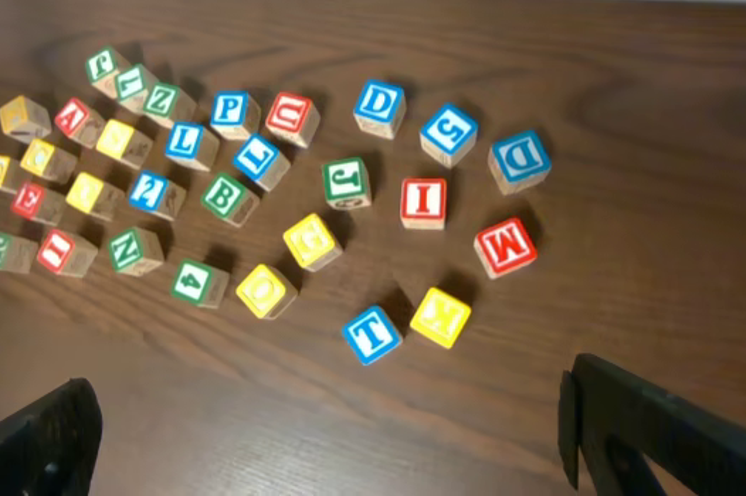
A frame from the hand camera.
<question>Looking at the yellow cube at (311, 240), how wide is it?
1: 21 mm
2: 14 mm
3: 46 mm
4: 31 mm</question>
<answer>4</answer>
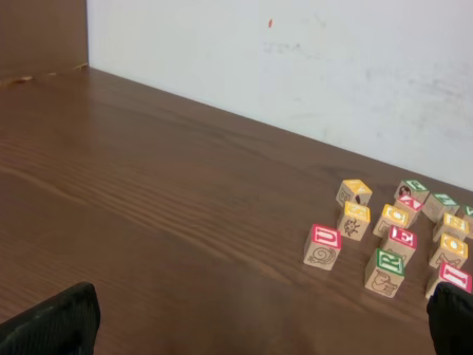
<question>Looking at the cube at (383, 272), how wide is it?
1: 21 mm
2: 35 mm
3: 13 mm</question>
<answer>2</answer>
